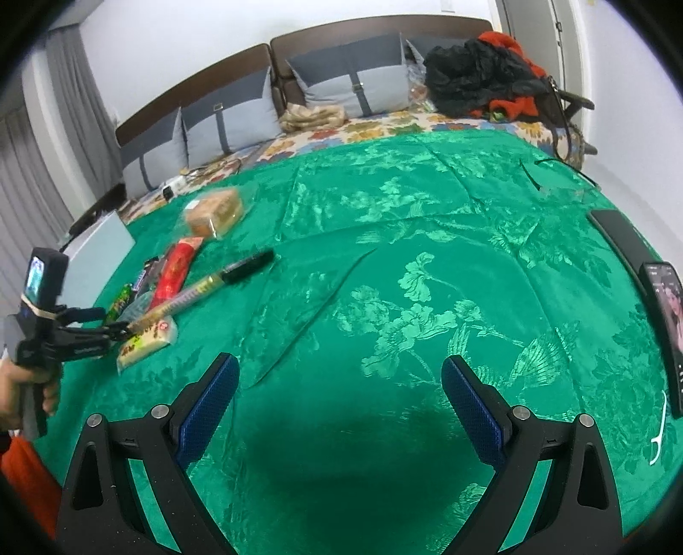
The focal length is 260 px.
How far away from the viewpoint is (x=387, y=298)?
207 millimetres

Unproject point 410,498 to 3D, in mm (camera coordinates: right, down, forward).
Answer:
(39, 118, 104)

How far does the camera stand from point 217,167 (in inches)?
40.29

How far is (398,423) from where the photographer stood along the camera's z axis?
13.8 cm

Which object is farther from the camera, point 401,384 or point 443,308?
point 443,308

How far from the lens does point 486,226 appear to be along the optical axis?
0.772ft

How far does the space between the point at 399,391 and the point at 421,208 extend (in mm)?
211

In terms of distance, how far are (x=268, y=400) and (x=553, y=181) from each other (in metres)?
0.45

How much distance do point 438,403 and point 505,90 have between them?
46.21 inches

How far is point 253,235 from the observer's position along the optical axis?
0.33m

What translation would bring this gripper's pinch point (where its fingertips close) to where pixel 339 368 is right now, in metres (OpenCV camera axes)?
(0.000, 0.022, 0.045)

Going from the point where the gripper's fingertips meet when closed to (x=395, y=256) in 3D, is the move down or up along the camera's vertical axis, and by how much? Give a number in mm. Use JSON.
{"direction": "up", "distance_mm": 61}

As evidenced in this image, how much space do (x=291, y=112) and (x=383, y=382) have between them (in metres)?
1.25

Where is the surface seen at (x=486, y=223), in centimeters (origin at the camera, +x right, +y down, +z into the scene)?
(15.5, -6.2, 23.9)

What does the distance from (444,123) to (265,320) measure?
3.132 feet

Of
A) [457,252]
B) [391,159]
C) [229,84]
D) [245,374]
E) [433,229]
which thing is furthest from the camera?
[229,84]

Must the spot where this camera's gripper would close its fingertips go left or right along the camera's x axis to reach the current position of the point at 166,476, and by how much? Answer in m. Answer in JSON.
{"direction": "left", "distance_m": 0.041}

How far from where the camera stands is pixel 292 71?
3.351ft

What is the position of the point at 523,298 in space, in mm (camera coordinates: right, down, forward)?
(145, 12, 170)

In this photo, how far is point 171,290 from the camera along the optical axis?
0.27 m

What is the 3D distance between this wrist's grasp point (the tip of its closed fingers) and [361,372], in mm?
48

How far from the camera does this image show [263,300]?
0.24 meters

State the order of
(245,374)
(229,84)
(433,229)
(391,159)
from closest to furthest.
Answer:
1. (245,374)
2. (433,229)
3. (391,159)
4. (229,84)

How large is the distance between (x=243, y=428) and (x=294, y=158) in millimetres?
537

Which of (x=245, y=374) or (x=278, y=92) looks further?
(x=278, y=92)

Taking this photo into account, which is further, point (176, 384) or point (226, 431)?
point (176, 384)

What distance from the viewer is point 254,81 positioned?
1017 mm
